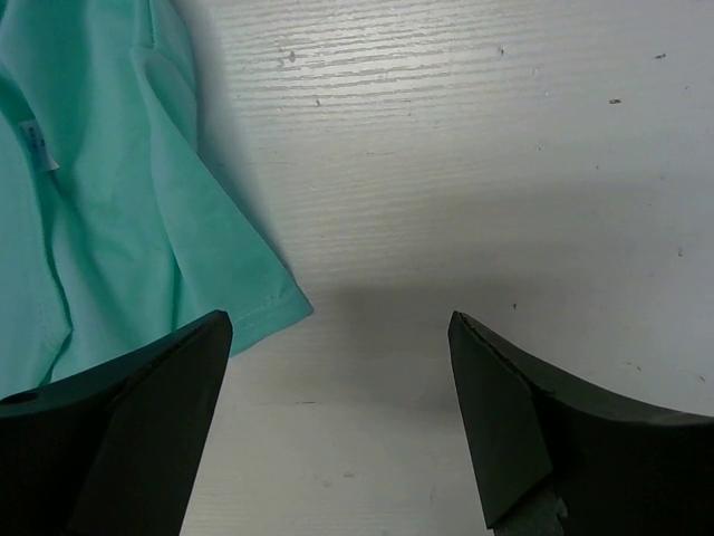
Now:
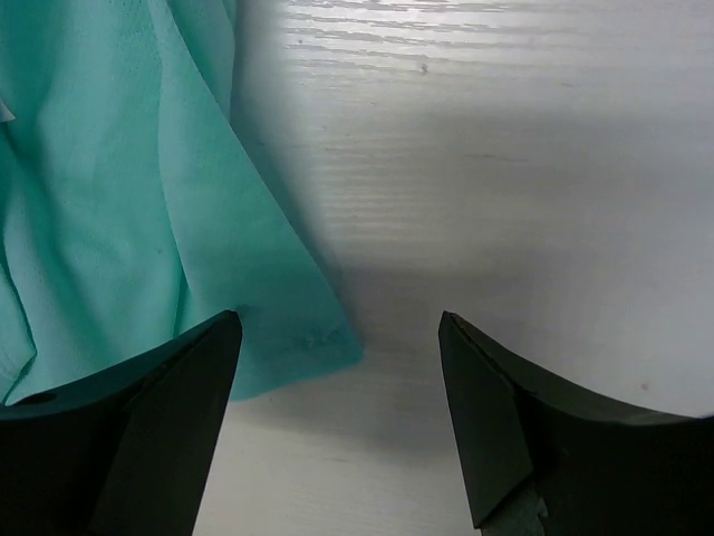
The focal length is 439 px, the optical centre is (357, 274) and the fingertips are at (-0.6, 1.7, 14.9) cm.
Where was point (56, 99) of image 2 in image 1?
[84, 152]
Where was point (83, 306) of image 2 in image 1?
[107, 293]
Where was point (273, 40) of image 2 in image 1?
[223, 97]
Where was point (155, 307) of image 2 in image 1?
[158, 288]
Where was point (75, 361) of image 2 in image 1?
[104, 334]
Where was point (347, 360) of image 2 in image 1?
[301, 316]
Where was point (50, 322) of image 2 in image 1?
[84, 305]
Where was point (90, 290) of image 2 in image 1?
[112, 282]
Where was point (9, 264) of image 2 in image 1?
[56, 266]
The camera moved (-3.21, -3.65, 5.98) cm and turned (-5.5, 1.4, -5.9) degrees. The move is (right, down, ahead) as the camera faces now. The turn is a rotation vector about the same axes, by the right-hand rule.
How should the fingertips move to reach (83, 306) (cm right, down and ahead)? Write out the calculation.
Match in image 1: (107, 293)
Lens distortion: small
Without the rotation = (107, 293) rotated by (5.5, -1.4, 5.9) degrees = (93, 224)
Parallax in y = 224 − 306 = -82 px
Pixels from centre = 224 − 274 = -50 px
Depth = (focal length × move down − pixels from centre × move ahead) ÷ parallax = (439 × (-3.65) − (-50) × 5.98) ÷ (-82) = (-1602.35 − (-299)) ÷ (-82) = -1303.35 ÷ (-82) = 15.9 cm
Right of the camera ≈ -10.1 cm
Down from the camera ≈ 1.2 cm
From the fingertips = (right, down, depth) − fingertips = (-10.1, 1.2, 15.9) − (-0.6, 1.7, 14.9) = (-9.5, -0.5, 1.0) cm
Between the fingers? no
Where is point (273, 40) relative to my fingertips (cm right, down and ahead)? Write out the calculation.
Match in image 1: (223, 97)
Lens distortion: small
Without the rotation = (223, 97) rotated by (5.5, -1.4, 5.9) degrees = (227, 30)
Parallax in x = 227 − 273 = -46 px
Pixels from centre = 227 − 357 = -130 px
Depth = (focal length × move right − pixels from centre × move ahead) ÷ parallax = (439 × (-3.21) − (-130) × 5.98) ÷ (-46) = (-1409.19 − (-777.4)) ÷ (-46) = -631.79 ÷ (-46) = 13.7 cm
Right of the camera = (x − centre x) × depth ÷ focal length = (273 − 357) × 13.7 ÷ 439 = -2.6 cm
Down from the camera = (y − centre y) × depth ÷ focal length = (40 − 274) × 13.7 ÷ 439 = -7.3 cm
From the fingertips = (right, down, depth) − fingertips = (-2.6, -7.3, 13.7) − (-0.6, 1.7, 14.9) = (-2.0, -9.0, -1.2) cm
Between the fingers? no
